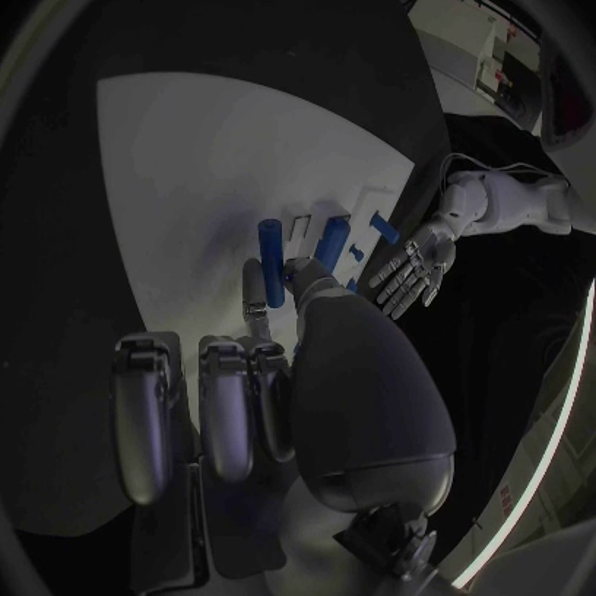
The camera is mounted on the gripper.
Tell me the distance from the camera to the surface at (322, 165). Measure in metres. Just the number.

0.154

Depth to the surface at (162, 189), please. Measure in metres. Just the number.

0.080

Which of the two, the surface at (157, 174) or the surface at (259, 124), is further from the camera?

surface at (259, 124)

